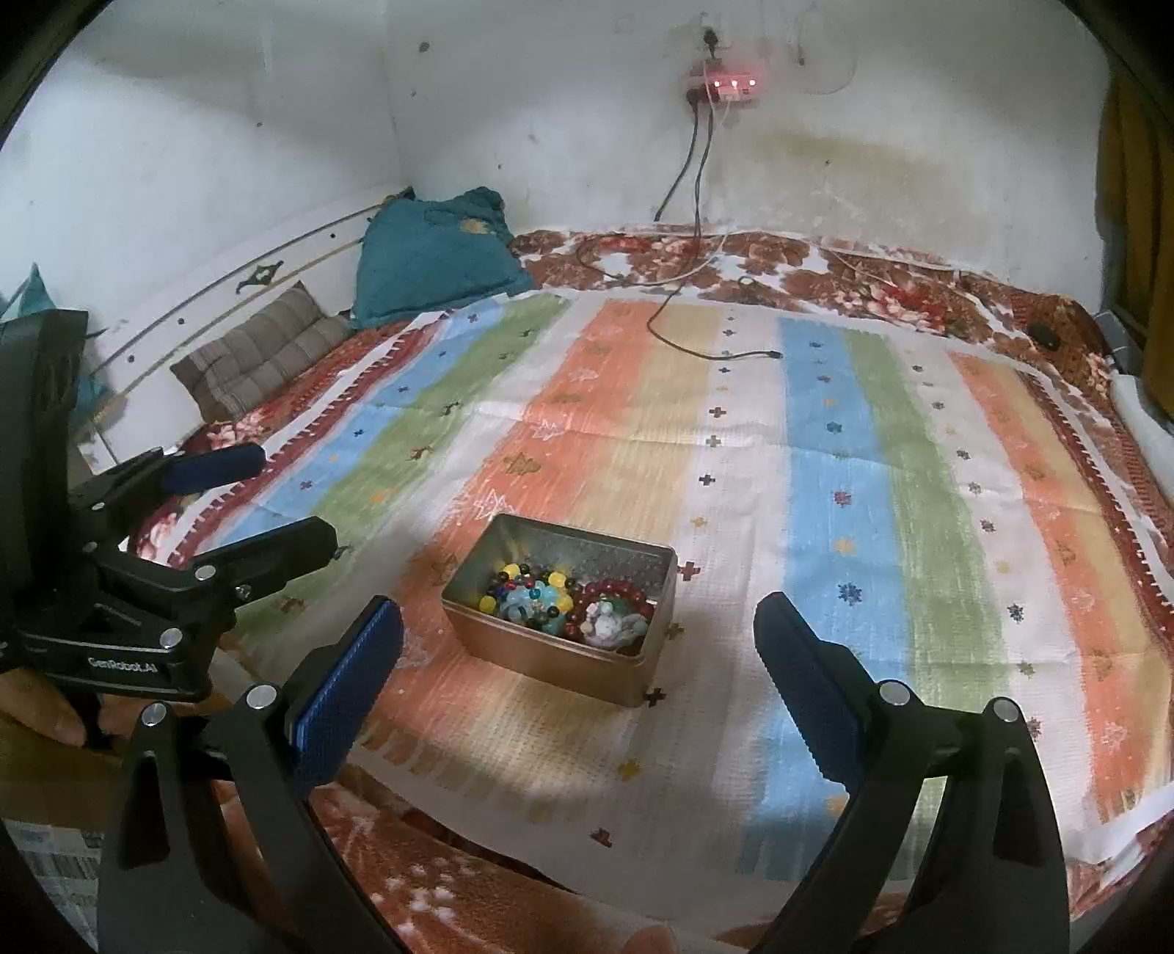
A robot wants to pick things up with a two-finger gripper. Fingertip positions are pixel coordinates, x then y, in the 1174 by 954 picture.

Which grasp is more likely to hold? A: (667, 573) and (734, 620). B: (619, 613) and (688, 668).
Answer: B

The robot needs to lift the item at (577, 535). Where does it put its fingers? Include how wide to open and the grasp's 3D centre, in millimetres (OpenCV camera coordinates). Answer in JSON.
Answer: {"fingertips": [[571, 597], [667, 657]], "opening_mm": 90, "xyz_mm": [23, 108, 321]}

